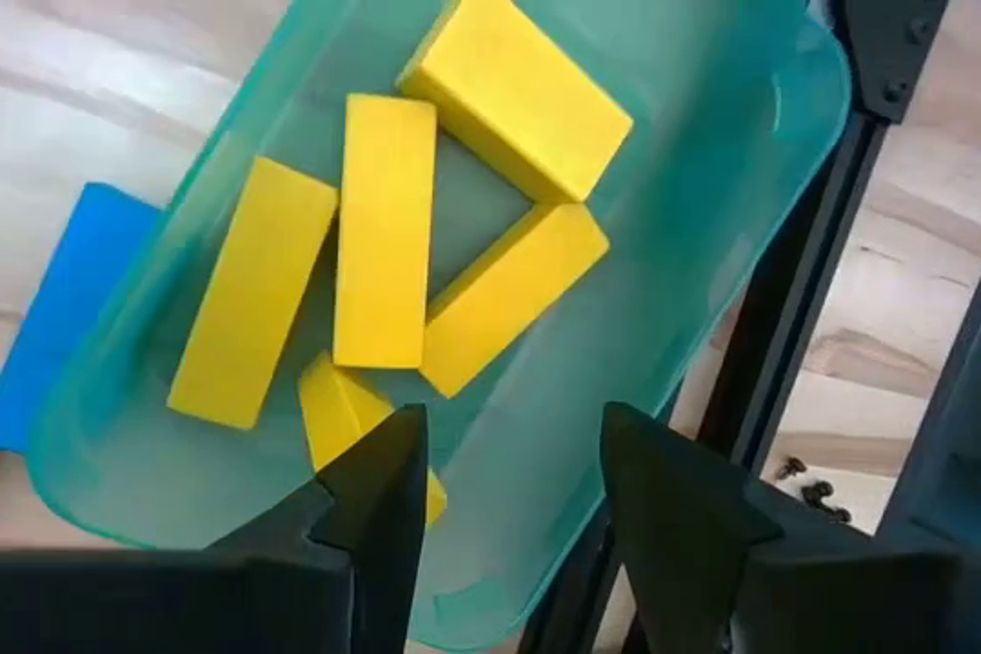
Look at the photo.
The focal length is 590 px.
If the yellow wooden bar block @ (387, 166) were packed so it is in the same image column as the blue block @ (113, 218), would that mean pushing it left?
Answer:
yes
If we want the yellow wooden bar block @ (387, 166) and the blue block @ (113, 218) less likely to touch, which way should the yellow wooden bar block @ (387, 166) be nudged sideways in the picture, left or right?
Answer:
right
